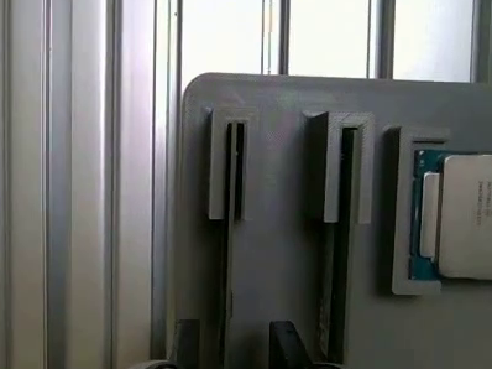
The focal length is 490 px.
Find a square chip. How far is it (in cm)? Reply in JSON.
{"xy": [486, 208], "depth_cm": 16.3}
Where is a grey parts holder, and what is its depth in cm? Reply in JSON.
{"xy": [297, 166], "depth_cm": 17.5}
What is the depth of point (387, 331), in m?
0.178
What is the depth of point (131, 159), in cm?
18.3
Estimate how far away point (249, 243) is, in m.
0.176
